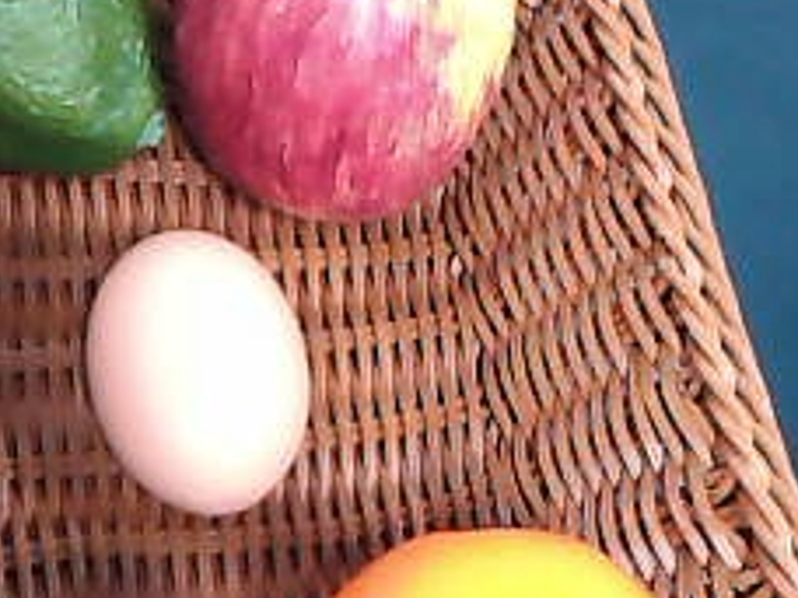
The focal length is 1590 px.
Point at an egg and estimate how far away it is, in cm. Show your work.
Location: (194, 351)
Opposite edges: (199, 232), (199, 512)
Span in pixels = 512 - 232 = 280 px
Real span ~ 5.6 cm
Distance from the camera = focal length * real span / span in pixels = 1590 * 5.6 / 280 = 31.8 cm
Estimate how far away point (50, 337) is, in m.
0.341
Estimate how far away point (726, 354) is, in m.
0.316
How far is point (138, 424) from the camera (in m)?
0.304
